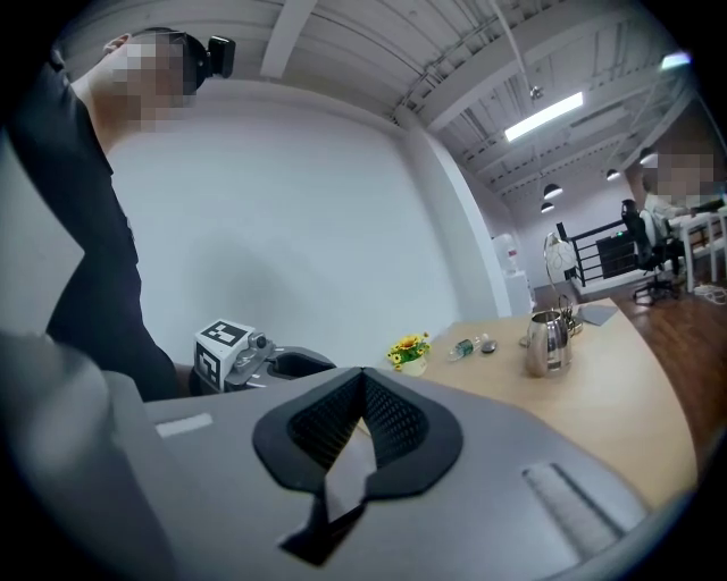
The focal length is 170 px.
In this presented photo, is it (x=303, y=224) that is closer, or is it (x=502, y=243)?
(x=303, y=224)

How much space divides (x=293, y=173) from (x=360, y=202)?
401 millimetres

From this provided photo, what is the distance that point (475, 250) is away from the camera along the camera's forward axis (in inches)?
48.05

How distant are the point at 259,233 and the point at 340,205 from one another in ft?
1.437

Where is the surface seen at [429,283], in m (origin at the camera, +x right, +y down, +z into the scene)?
(0.441, -0.031, 1.125)

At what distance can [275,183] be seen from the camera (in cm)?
68.0

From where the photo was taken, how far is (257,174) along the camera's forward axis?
2.089ft

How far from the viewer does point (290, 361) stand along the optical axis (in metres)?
0.234

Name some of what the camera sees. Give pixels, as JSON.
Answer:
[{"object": "teapot", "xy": [546, 342]}]

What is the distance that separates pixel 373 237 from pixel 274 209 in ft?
1.710

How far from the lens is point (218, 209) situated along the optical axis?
52.6 centimetres

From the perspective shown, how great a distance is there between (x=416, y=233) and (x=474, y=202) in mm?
940

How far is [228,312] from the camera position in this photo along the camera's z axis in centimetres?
49.6

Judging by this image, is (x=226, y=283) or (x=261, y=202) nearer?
(x=226, y=283)

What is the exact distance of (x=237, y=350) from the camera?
0.612 feet

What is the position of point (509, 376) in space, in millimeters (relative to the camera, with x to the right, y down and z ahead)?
(481, 296, 434)

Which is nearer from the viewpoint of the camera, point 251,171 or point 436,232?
point 251,171

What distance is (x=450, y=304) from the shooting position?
122.2 centimetres
